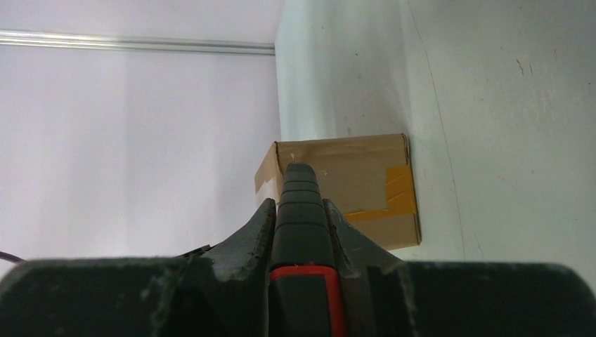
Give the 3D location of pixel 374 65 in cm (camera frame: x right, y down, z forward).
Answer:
(7.9, -11.2, 32.6)

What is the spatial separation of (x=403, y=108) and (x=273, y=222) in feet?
0.671

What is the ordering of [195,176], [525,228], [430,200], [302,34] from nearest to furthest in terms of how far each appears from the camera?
[525,228], [430,200], [302,34], [195,176]

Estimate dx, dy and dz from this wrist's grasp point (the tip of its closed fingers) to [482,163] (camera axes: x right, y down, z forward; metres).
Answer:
(0.117, -0.021, 0.043)

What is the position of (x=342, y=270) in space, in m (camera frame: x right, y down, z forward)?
(0.010, 0.024, 0.072)

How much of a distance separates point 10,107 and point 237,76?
0.599m

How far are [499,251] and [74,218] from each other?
3.057 feet

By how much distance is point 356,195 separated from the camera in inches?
9.78

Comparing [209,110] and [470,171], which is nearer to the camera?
[470,171]

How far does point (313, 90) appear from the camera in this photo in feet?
1.810

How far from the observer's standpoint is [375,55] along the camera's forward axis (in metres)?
0.323

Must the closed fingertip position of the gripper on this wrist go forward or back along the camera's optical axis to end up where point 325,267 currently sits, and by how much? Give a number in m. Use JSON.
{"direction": "back", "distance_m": 0.069}

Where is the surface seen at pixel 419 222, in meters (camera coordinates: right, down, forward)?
(0.102, 0.046, 0.258)

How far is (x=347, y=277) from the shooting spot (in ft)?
0.209

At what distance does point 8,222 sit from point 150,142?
38.1 cm

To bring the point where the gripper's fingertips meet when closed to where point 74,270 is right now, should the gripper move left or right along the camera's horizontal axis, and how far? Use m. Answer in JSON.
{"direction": "left", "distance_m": 0.025}

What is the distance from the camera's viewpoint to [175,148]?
87.0 cm

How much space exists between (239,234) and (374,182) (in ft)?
0.569

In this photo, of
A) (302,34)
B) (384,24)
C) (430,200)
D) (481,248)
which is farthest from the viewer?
(302,34)

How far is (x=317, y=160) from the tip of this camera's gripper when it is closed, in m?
0.097

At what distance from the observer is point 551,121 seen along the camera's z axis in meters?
0.149

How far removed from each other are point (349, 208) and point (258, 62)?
84.2 cm

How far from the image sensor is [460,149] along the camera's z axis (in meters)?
0.209

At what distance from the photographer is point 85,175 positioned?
80.2 cm

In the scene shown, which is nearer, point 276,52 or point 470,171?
point 470,171

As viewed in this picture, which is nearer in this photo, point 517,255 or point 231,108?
point 517,255

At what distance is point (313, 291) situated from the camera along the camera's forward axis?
0.239 ft
